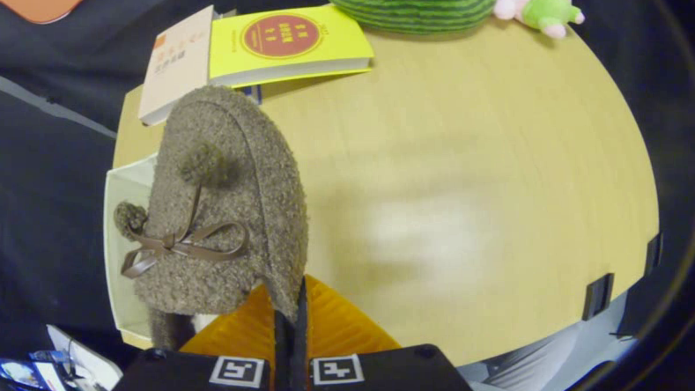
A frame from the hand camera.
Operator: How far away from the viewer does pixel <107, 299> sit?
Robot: Close to 718 millimetres.
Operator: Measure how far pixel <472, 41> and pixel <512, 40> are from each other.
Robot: Somewhere around 94 millimetres.
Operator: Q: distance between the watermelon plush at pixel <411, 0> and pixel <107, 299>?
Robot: I get 1309 millimetres.
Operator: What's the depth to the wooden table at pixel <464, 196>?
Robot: 387 millimetres from the camera.
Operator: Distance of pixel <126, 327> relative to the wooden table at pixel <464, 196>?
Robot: It's about 519 millimetres.
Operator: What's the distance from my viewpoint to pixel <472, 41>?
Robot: The depth is 427 millimetres.
